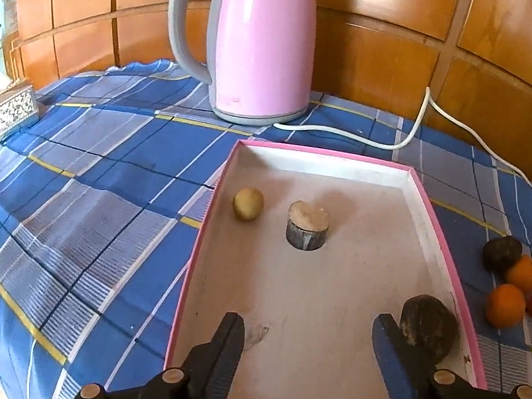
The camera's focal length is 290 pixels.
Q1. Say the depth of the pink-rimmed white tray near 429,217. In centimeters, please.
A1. Maybe 24 centimeters.

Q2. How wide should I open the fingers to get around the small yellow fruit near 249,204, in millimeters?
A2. That'd be about 25 millimeters.

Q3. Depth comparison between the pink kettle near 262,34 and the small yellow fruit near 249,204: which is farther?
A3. The pink kettle, by depth.

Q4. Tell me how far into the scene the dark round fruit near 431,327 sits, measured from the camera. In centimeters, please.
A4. It's roughly 17 centimeters from the lens.

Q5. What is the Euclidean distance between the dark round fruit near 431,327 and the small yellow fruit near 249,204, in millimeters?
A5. 161 millimeters or so.

